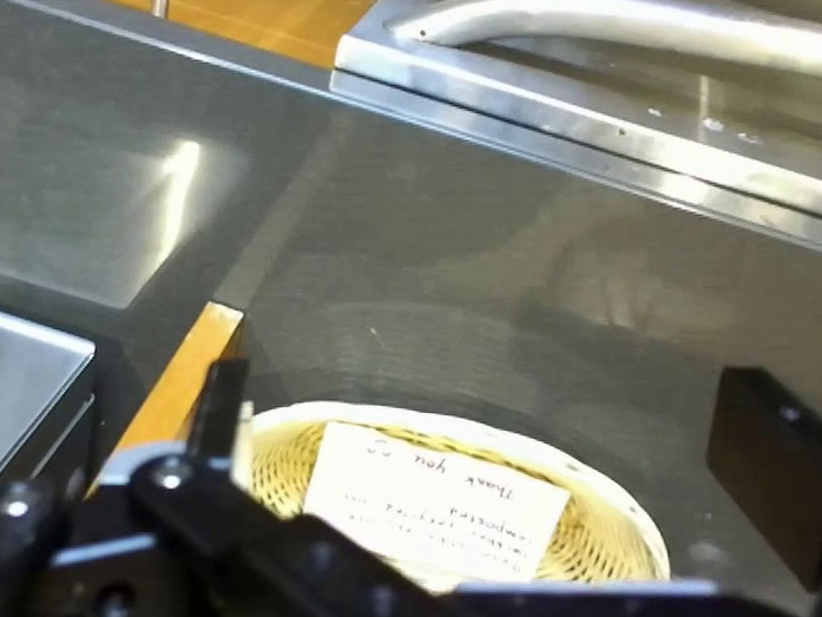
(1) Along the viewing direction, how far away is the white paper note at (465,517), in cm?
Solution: 44.9 centimeters
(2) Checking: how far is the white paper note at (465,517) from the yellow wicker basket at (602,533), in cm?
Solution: 6.8 centimeters
